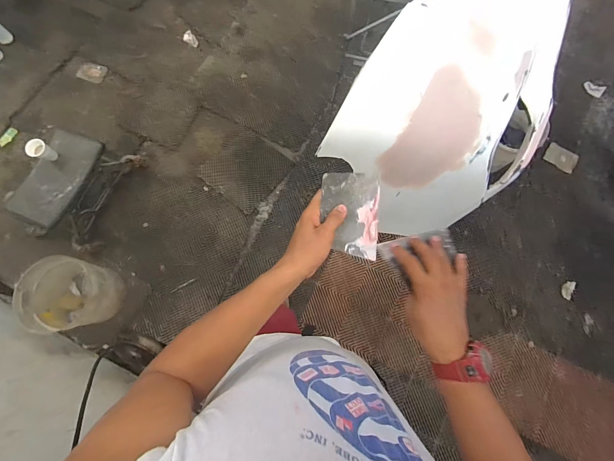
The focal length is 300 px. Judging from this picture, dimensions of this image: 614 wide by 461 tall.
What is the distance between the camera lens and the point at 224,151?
172.7 cm

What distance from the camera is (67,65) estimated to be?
1.937 meters

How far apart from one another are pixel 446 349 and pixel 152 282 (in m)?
1.494

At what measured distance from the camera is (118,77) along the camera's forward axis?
185.6 centimetres

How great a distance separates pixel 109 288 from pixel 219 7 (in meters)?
1.875

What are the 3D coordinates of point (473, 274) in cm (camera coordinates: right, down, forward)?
(87.2, 23.1, 157.7)

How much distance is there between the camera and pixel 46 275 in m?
1.332

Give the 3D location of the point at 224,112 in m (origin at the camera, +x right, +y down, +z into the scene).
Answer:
(-0.495, -0.705, 1.794)

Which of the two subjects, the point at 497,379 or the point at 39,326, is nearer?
the point at 39,326

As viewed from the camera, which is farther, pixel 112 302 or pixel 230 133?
pixel 230 133

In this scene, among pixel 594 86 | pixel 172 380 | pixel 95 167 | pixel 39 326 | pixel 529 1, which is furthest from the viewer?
pixel 594 86

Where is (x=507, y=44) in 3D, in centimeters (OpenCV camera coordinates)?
(47.0, -43.4, 70.5)

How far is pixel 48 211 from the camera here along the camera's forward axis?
4.390ft

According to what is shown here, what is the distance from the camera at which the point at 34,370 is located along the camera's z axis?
108.2 centimetres

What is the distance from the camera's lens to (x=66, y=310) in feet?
4.619

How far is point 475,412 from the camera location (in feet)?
1.284

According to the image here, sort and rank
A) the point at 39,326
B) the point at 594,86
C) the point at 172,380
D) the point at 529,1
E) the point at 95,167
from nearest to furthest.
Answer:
the point at 172,380 < the point at 529,1 < the point at 39,326 < the point at 95,167 < the point at 594,86

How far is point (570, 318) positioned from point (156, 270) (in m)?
2.106

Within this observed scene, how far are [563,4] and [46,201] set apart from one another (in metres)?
1.928

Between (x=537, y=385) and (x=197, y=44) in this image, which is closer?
(x=537, y=385)

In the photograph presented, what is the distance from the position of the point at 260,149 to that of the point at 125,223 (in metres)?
0.846

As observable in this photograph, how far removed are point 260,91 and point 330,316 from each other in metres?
1.372

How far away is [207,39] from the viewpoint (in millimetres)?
1916
